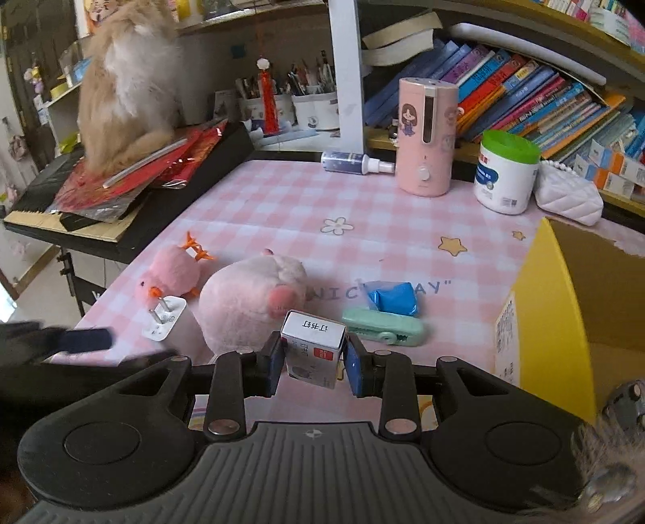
0.01 metres: is the small white staple box at x=314, y=341 wider than that?
yes

Report the depth value at the yellow box at x=565, y=341. Measure in metres.
roughly 0.108 metres

